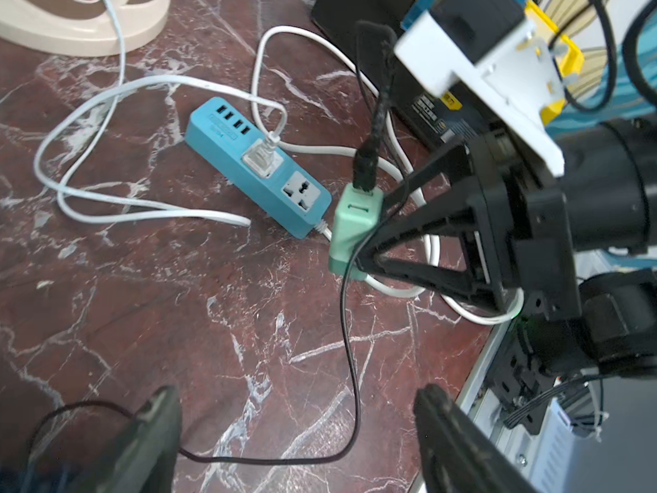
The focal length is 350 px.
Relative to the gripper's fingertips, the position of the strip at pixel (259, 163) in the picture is higher.
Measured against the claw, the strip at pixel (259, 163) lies left.
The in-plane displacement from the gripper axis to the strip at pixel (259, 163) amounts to 0.036 m left and 0.032 m down.
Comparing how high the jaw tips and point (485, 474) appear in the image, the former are higher.
